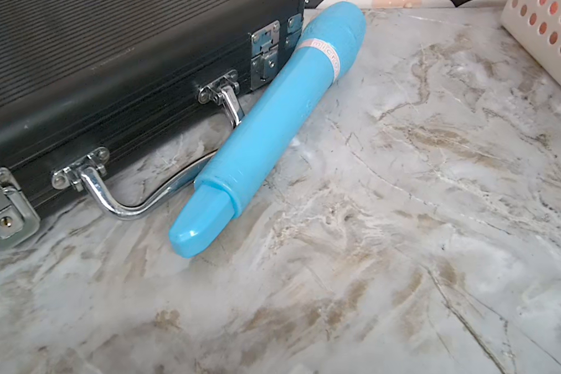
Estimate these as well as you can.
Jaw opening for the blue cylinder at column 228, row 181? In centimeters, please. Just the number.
3
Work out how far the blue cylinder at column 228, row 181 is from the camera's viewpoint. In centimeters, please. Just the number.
20
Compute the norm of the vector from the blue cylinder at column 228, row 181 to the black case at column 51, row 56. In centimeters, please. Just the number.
12
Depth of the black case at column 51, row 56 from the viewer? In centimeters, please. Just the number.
21
